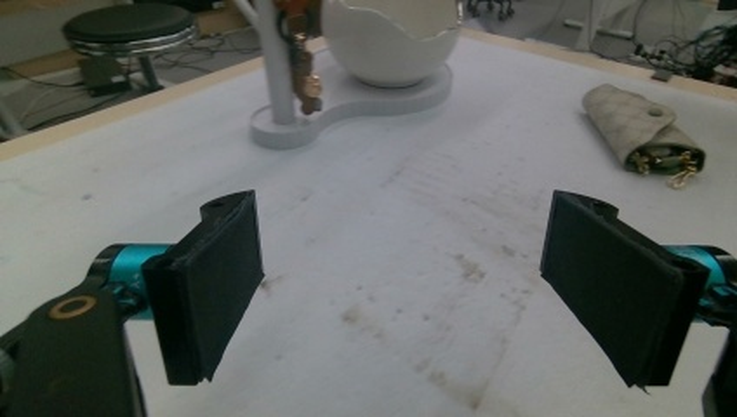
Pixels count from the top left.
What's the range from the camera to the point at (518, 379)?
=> approx. 173 mm
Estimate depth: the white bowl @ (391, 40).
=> approx. 322 mm
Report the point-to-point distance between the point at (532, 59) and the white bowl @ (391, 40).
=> approx. 283 mm
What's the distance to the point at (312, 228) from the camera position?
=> approx. 244 mm
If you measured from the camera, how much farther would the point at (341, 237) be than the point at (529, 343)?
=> approx. 52 mm
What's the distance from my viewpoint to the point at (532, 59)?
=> approx. 510 mm
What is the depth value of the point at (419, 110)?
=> approx. 372 mm
